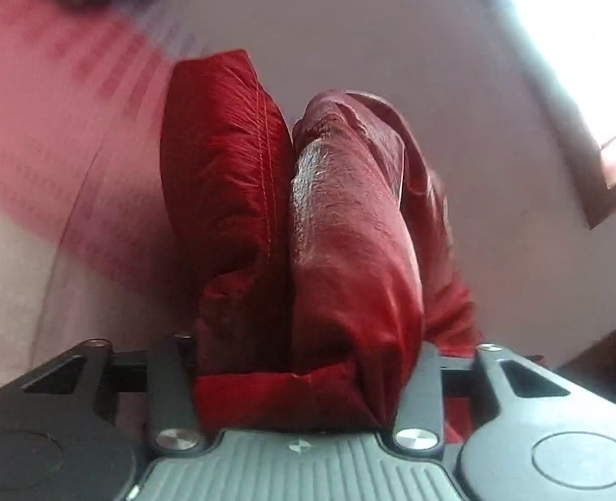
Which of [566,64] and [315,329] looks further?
[566,64]

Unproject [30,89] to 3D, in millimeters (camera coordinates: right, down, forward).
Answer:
(-173, -97, 196)

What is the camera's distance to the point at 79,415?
0.207ft

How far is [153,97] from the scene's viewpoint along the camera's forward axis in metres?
0.323

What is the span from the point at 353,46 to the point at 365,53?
0.019m

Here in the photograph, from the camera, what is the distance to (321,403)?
68mm

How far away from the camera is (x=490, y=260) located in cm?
68.7

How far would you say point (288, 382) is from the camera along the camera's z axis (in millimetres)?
70

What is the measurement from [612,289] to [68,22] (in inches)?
48.35

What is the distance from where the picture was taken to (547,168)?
58.9 centimetres

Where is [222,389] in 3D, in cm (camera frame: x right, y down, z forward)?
(-1.6, 2.7, 7.5)

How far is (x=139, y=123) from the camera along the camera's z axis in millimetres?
281

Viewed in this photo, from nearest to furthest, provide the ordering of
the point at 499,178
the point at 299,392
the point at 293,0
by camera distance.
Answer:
1. the point at 299,392
2. the point at 293,0
3. the point at 499,178

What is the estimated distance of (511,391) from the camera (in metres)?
0.075

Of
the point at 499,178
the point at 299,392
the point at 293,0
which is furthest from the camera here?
the point at 499,178

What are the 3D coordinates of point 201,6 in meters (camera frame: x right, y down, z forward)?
(-0.127, -0.289, 0.411)

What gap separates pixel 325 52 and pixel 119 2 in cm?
25.8

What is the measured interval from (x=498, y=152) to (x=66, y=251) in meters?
0.586

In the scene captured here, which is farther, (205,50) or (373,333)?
(205,50)

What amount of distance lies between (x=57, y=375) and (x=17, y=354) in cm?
6.7

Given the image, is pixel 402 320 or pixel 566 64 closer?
pixel 402 320

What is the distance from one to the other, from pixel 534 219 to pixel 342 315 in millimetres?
701

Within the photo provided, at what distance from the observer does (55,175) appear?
0.185 m
